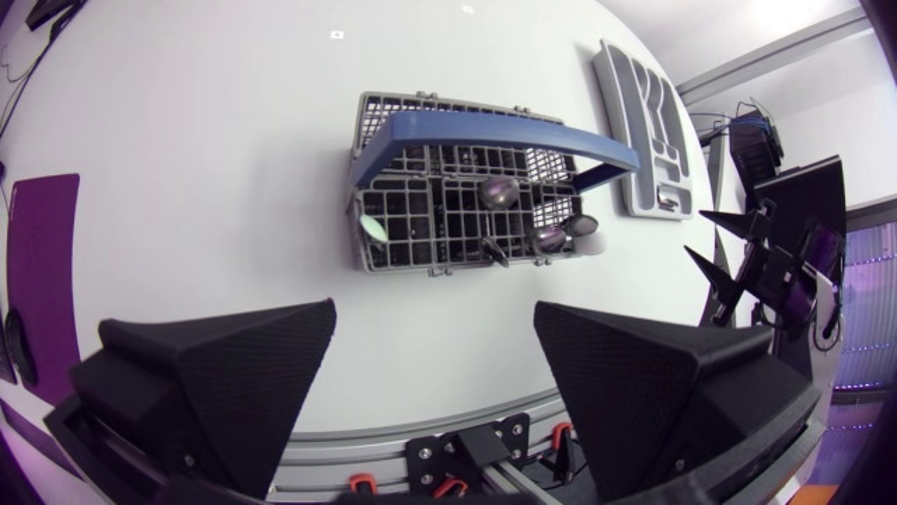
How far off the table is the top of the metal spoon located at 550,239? 14.4 cm
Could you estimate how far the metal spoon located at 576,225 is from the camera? 27.6 cm
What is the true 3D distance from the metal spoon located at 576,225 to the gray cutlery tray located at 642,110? 43.4 cm
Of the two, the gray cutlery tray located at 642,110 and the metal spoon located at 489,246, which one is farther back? The gray cutlery tray
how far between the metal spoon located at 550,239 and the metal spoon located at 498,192 6.3 cm
